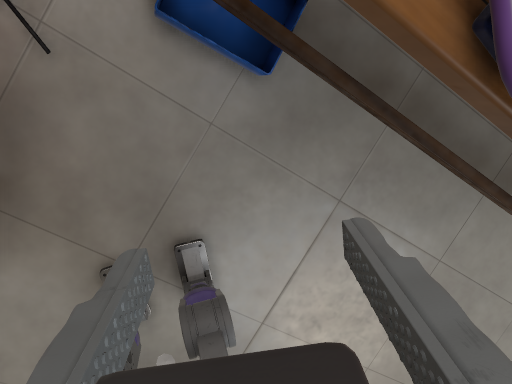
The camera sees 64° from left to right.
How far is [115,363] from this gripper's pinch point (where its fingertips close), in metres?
0.067

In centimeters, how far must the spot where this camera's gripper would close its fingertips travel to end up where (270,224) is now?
103.8

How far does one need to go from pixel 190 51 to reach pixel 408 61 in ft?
2.026

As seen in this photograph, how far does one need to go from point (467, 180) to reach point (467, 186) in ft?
0.726

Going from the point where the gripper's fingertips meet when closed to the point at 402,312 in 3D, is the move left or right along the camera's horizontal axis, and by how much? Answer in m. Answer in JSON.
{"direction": "right", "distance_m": 0.041}

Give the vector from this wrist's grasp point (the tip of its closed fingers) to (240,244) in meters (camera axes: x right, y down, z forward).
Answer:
(-0.041, 0.128, 1.027)

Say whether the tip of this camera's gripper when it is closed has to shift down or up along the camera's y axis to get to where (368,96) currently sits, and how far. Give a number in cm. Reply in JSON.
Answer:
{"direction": "up", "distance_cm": 25.4}

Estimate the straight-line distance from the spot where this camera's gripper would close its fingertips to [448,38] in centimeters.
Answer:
31.4

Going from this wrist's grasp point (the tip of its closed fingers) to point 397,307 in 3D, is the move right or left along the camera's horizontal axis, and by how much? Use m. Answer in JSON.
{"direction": "right", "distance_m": 0.040}

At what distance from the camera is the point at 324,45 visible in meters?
1.105

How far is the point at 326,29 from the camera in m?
1.095

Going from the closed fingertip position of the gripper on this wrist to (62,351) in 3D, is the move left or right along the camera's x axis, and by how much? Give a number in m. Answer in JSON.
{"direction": "left", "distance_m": 0.046}

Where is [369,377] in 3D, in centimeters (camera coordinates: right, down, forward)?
(39.9, 65.2, 144.7)

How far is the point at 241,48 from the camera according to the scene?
41.26 inches

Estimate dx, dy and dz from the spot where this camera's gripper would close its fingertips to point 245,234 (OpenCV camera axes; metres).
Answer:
(-0.027, 0.098, 1.023)

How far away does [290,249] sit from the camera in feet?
4.064

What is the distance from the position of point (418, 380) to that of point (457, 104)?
132.4 cm

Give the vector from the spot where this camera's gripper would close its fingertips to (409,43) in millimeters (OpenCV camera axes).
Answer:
(148, -164, 220)

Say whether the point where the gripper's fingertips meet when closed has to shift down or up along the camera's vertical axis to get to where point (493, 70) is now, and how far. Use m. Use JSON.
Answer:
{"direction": "up", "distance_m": 0.139}

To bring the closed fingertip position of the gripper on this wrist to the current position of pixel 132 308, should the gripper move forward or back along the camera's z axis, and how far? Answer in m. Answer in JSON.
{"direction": "back", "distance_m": 0.030}
